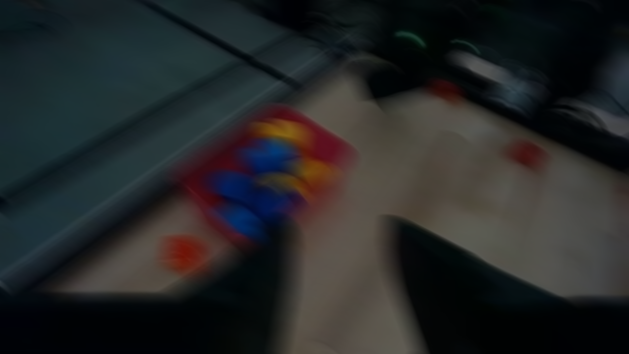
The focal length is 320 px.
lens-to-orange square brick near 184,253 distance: 13.8 inches
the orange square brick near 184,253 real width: 1.4 inches
